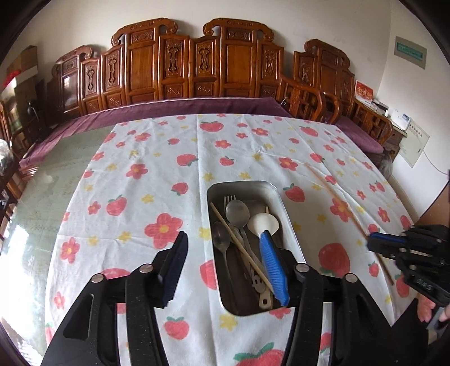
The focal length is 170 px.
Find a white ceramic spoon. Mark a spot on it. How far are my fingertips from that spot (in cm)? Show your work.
Where the fingertips would meet: at (224, 236), depth ~ 13.1 cm
White ceramic spoon: at (262, 222), depth ~ 27.0 cm
Forward = object depth - fingertip depth = 27.0 - 13.1 = 13.9 cm
Right of the fingertips ~ 6.1 cm
Down from the fingertips ~ 1.5 cm
Straight-line distance = sqrt(forward**2 + right**2 + down**2) = sqrt(13.9**2 + 6.1**2 + 1.5**2) = 15.3 cm
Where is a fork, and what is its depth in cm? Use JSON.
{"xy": [229, 200], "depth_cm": 30.7}
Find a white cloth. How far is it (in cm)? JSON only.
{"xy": [157, 174], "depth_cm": 37.3}
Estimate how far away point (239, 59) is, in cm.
97.1
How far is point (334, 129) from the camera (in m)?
0.658
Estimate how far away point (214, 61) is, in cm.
96.1
